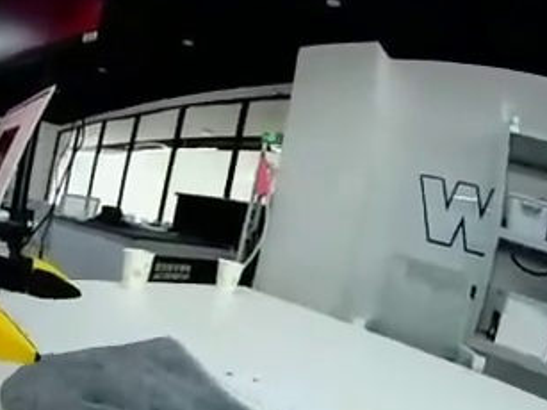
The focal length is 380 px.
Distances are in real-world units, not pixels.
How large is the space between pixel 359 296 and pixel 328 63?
181.2 centimetres

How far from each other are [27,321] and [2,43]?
0.56 meters

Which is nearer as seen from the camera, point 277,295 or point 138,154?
point 277,295

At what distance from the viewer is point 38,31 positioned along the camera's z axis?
0.52 m

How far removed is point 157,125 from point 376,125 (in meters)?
3.33

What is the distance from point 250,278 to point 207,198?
41.25 inches

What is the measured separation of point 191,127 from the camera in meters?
4.65

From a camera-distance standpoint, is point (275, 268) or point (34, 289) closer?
point (34, 289)

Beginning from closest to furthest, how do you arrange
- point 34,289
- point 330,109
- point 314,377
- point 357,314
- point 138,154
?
1. point 34,289
2. point 314,377
3. point 357,314
4. point 330,109
5. point 138,154

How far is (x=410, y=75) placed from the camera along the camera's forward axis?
9.061 feet

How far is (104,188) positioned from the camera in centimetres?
533.3

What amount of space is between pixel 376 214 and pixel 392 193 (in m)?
0.22

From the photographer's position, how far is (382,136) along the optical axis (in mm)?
2682

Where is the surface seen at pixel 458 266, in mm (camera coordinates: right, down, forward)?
(1274, 332, 2327)

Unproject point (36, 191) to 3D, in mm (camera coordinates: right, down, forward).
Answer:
(-3426, -360, 4792)

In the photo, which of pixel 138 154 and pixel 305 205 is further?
pixel 138 154

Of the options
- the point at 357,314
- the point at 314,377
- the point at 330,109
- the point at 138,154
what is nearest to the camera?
the point at 314,377

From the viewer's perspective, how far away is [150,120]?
5.10 meters

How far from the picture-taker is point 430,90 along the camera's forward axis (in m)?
2.66

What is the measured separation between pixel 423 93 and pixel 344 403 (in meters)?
2.76

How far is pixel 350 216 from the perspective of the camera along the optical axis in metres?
2.61

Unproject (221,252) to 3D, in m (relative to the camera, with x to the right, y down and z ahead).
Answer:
(-0.380, 0.349, 2.745)

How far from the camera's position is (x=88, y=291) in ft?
2.12
